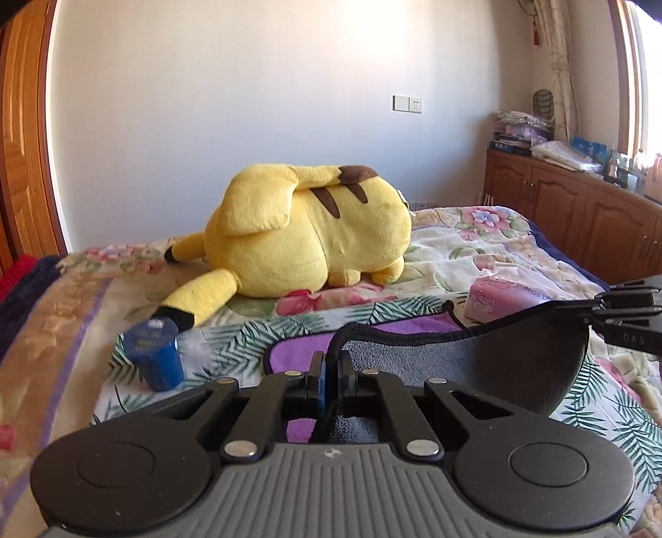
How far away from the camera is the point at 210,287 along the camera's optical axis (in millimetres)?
420

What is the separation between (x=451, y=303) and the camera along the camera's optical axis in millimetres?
454

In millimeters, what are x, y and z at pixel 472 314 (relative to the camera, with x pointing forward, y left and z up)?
(423, -204, -40)

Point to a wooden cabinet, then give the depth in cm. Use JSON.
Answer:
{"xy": [579, 215], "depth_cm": 102.3}

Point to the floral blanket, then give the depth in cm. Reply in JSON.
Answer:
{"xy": [476, 244], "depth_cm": 73.4}

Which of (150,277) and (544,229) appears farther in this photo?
(544,229)

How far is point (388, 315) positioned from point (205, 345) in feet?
0.838

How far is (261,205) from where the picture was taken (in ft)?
1.407

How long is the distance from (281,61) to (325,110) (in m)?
0.320

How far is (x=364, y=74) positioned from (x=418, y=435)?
1.563 meters

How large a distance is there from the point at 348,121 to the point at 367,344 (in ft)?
4.658

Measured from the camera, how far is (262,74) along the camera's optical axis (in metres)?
1.110

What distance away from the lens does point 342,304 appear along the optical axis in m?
0.487

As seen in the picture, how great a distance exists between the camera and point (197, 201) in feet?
4.324

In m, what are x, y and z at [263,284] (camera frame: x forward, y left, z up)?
(0.467, 0.110, 0.005)

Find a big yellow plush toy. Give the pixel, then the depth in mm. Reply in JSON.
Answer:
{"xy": [315, 232], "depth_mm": 496}

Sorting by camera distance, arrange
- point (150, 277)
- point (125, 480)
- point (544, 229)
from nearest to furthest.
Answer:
point (125, 480) < point (150, 277) < point (544, 229)

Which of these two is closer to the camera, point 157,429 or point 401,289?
point 157,429

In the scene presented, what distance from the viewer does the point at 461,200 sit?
1.661m

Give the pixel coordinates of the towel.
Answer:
[447,360]

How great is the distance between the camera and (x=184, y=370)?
32.3 centimetres

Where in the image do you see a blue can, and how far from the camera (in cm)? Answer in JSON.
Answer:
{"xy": [155, 356], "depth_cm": 26.4}
